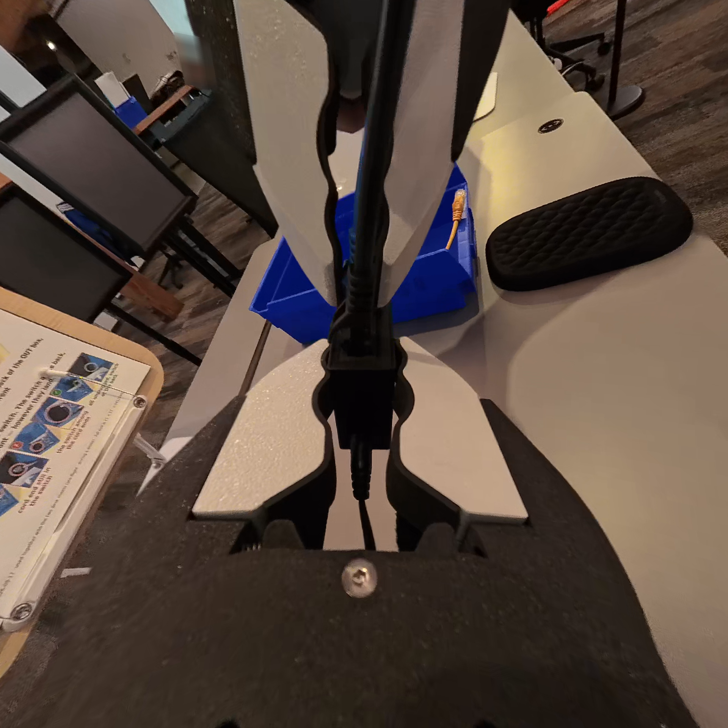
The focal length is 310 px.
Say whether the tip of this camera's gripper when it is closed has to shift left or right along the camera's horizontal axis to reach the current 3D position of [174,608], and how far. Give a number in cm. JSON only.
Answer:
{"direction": "left", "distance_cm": 2.8}

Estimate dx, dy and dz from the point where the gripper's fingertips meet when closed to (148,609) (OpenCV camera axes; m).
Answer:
(-0.032, 0.045, -0.098)

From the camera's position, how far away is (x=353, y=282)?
0.327 ft

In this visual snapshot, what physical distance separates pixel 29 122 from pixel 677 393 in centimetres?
111.8

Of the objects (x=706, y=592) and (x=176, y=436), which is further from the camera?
(x=176, y=436)

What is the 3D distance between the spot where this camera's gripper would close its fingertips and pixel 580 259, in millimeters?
300

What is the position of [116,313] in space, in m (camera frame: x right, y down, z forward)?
(-0.770, -0.158, 0.951)

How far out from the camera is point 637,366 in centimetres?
25.7

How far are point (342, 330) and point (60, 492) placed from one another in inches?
14.28

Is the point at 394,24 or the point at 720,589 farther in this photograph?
the point at 720,589

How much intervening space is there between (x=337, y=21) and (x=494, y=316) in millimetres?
304

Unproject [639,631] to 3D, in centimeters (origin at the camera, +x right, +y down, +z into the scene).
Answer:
(4.3, 4.2, 4.8)

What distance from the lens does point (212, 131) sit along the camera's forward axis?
1.09 m

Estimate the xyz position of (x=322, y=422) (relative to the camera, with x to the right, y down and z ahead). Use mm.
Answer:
(-11, 16, 85)

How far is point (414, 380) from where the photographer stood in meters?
0.10

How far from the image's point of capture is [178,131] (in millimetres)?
996

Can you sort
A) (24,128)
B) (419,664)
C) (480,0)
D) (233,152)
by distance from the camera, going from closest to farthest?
(419,664) → (480,0) → (24,128) → (233,152)

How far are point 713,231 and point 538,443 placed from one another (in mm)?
1305

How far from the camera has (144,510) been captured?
6.2 cm

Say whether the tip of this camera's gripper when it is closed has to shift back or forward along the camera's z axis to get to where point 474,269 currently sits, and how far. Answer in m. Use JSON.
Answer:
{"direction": "forward", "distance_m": 0.252}

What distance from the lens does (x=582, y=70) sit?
1.62 meters

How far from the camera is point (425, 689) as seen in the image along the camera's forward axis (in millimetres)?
39

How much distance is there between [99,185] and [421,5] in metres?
0.94

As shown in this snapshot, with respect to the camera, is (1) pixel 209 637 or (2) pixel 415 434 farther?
(2) pixel 415 434

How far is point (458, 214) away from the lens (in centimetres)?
38.1

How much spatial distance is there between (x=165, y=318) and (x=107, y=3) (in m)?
5.60

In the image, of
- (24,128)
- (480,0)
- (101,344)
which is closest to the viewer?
(480,0)
